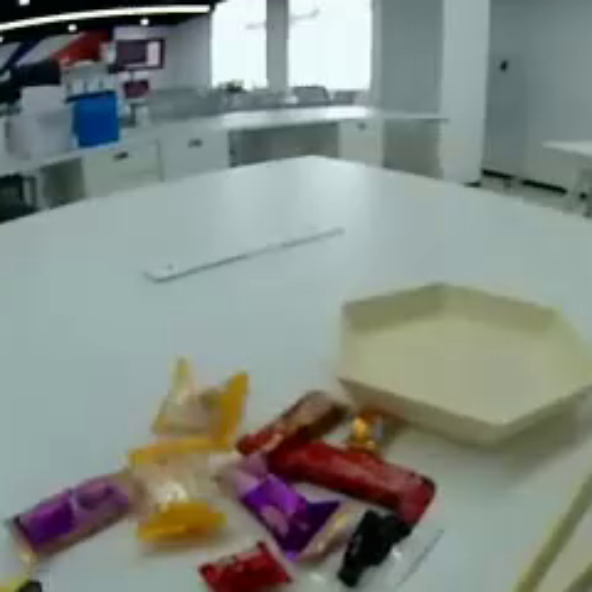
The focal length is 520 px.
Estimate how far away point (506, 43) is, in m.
4.290
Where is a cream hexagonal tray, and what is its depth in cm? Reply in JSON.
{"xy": [460, 361], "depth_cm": 42.1}
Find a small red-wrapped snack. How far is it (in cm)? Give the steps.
Position in the image: (351, 472)
Edge pixels: (284, 449), (427, 503)
Apparent size = sqrt((427 - 284)**2 + (503 - 449)**2) = 153 px
Actual size ~ 9.0 cm
Depth = focal length * actual size / apparent size = 520 * 9.0 / 153 = 30.6 cm
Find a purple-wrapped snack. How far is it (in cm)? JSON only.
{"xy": [75, 514], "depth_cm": 25.0}
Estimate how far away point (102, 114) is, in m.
2.128
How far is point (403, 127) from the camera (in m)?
4.236
